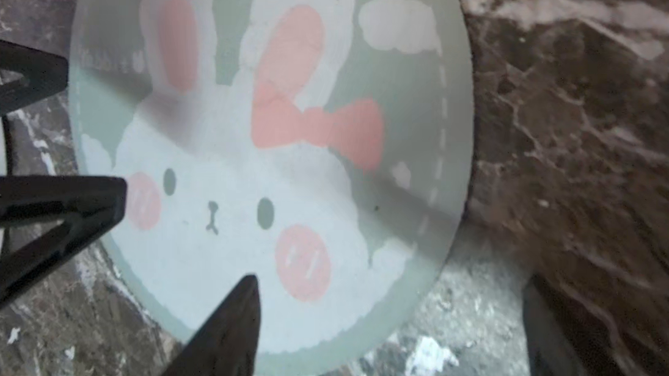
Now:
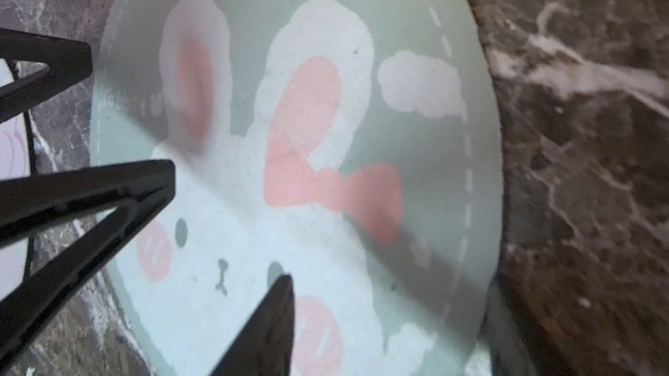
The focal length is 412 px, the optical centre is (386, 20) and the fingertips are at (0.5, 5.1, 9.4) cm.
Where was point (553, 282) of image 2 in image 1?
[517, 189]
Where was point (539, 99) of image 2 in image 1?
[505, 32]
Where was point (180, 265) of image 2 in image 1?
[169, 211]
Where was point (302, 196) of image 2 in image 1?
[289, 135]
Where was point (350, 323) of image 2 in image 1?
[338, 244]
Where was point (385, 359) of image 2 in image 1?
[370, 272]
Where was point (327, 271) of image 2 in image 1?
[315, 201]
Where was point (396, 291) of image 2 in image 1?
[378, 211]
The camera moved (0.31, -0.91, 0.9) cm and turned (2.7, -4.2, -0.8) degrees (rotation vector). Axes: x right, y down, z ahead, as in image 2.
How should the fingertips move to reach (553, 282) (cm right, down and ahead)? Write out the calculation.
Match in image 1: (517, 189)
Lens distortion: small
Corrected for the turn = (517, 189) rotated by (-2.7, 4.2, 0.8) degrees = (552, 219)
Shift in y = 219 − 282 = -63 px
Pixels from centre = 219 − 20 = 199 px
Depth = (focal length × move down − pixels from centre × move ahead) / shift = (412 × (-0.91) − 199 × 0.9) / (-63) = (-374.92 − 179.1) / (-63) = -554.02 / (-63) = 8.8 cm
Right of the camera ≈ 3.6 cm
Down from the camera ≈ 5.2 cm
From the fingertips = (right, down, depth) − fingertips = (3.6, 5.2, 8.8) − (0.5, 5.1, 9.4) = (3.1, 0.1, -0.6) cm
If I closed now, would that point be between the fingertips? maybe
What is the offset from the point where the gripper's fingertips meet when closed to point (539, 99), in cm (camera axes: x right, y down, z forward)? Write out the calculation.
Match in image 1: (505, 32)
Lens distortion: small, but non-square pixels can throw off triangulation
Depth by eye ≈ 9.7 cm
Right of the camera ≈ 3.6 cm
Down from the camera ≈ 1.7 cm
From the fingertips = (right, down, depth) − fingertips = (3.6, 1.7, 9.7) − (0.5, 5.1, 9.4) = (3.1, -3.4, 0.3) cm
If I closed now, would that point be between the fingertips? no
